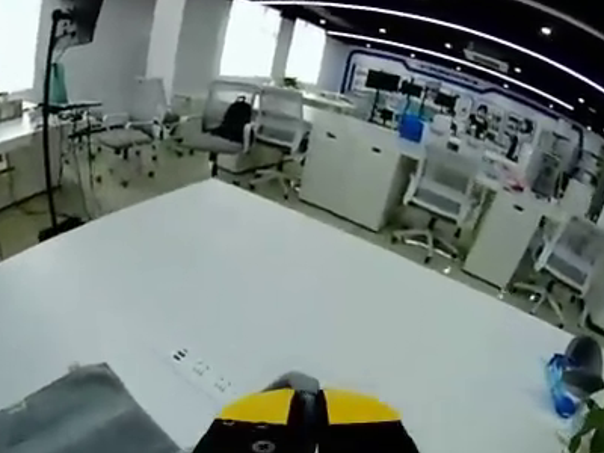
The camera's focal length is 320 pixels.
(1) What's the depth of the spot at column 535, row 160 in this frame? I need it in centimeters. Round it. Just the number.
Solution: 252
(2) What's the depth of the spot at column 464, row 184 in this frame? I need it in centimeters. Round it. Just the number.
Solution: 231
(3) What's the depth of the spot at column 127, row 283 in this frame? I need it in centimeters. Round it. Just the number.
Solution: 56
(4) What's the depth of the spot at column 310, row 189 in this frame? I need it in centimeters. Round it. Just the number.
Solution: 305
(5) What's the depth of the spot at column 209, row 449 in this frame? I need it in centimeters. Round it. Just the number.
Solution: 6
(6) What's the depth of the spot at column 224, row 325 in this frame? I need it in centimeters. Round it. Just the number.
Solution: 52
